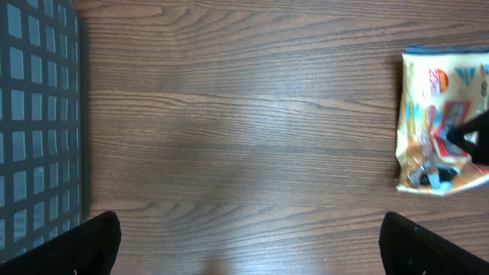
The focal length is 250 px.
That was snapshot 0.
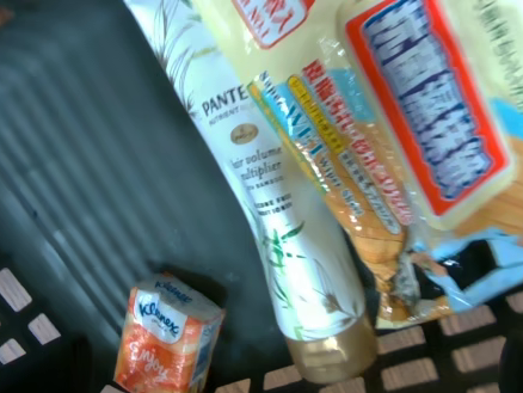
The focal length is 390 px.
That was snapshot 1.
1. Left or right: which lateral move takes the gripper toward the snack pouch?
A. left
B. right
A.
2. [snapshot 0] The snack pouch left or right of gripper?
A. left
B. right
B.
